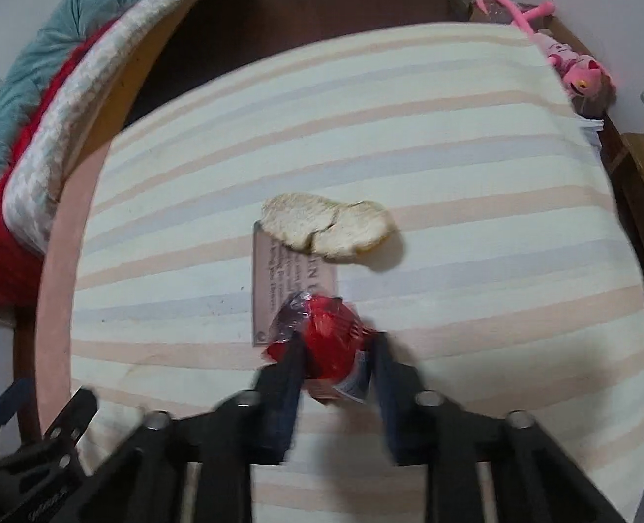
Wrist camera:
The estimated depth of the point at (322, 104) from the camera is 19 cm.
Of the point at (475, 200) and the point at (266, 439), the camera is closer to the point at (266, 439).
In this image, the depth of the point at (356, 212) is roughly 15 cm.
